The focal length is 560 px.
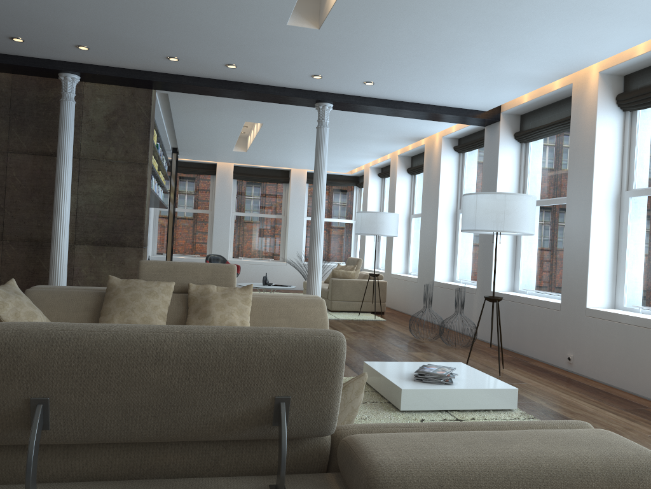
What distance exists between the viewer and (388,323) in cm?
877

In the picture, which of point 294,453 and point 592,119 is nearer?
point 294,453

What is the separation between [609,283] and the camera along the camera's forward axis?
221 inches

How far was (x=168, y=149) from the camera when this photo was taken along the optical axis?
11914mm

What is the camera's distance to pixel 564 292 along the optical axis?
5886mm

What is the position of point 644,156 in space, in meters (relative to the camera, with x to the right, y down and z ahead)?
(3.07, -0.85, 5.42)

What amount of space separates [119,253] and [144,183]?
2.88 ft

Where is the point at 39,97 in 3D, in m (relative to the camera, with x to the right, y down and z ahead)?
(-3.29, -1.69, 6.50)

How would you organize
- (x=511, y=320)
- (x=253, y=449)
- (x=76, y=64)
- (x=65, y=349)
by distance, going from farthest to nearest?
(x=511, y=320) > (x=76, y=64) > (x=253, y=449) > (x=65, y=349)

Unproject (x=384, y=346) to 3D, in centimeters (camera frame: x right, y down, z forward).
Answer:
(69, 120, 662)

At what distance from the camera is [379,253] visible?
506 inches

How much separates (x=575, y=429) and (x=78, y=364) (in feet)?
4.05

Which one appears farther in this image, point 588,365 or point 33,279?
point 33,279

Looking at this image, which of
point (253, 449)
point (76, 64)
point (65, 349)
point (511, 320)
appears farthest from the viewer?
point (511, 320)

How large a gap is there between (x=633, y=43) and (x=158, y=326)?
5000 mm

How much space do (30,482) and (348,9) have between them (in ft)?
13.5

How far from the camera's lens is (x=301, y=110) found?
782 cm

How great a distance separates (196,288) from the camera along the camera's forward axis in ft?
14.8

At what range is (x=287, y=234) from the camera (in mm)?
14028

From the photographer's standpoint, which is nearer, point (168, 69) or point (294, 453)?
point (294, 453)

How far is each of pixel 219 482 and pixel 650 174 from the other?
538 cm

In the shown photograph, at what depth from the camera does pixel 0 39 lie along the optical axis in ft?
18.3

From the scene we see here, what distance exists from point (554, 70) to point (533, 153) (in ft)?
5.79
